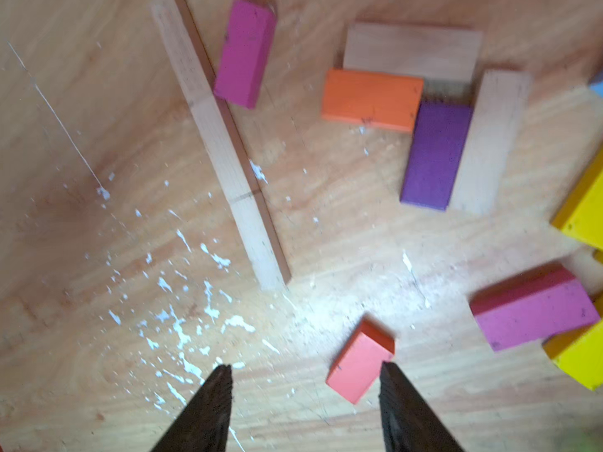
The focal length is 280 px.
Q: Give me a length estimate for the orange block at pixel (369, 99). (in inches) Answer in JSON.
A: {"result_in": 2.4}
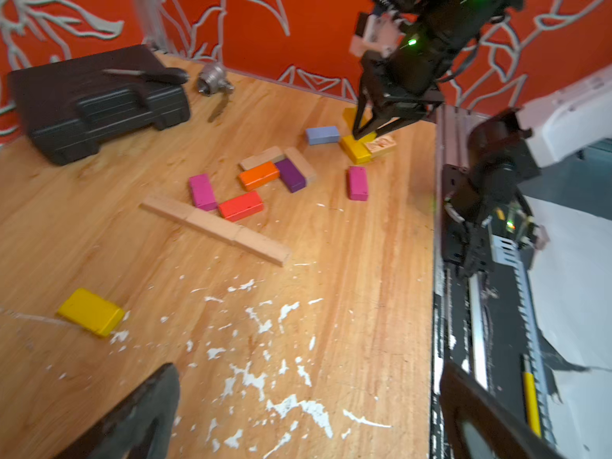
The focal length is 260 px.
Q: Give me a length estimate for the yellow block at pixel (86, 309). (in inches) Answer in JSON.
A: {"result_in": 2.6}
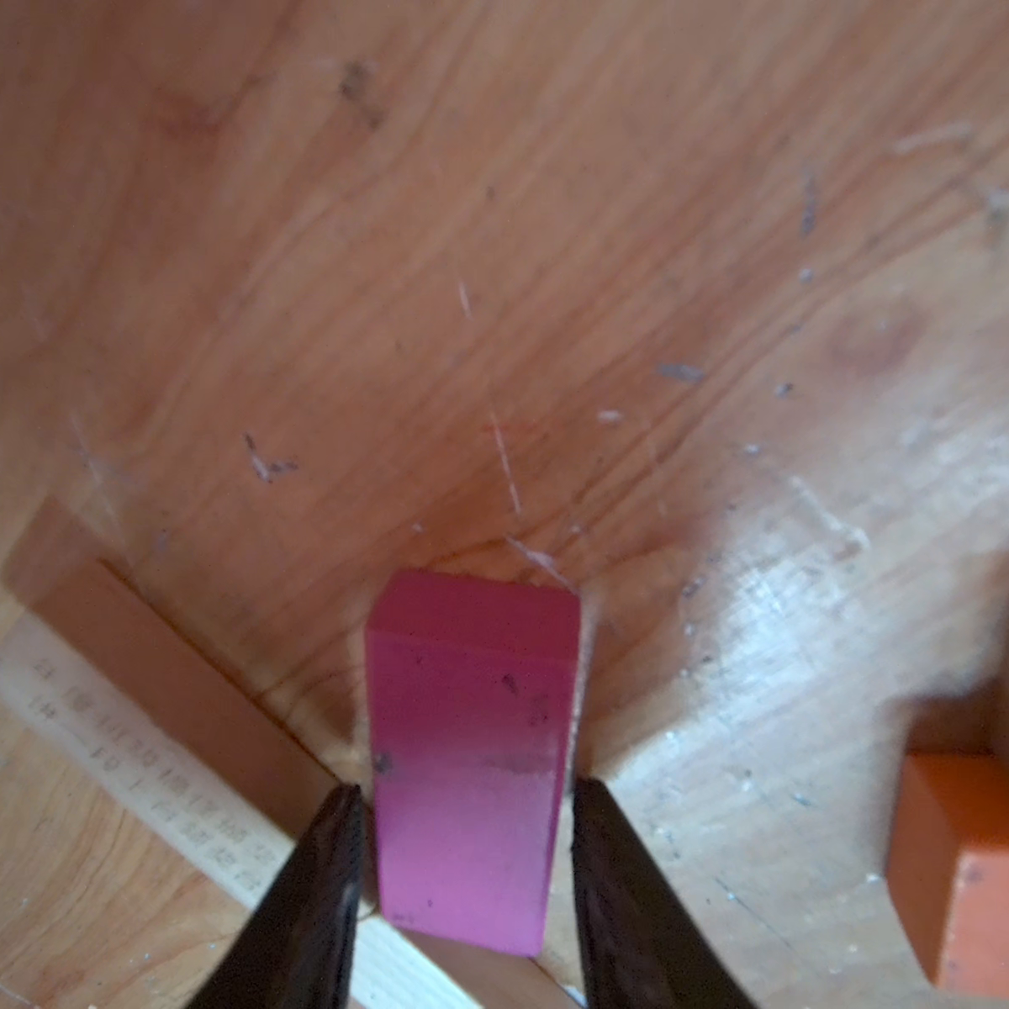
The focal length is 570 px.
Q: Give me a length estimate for the magenta block at pixel (467, 642). (in inches) Answer in JSON.
A: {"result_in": 2.3}
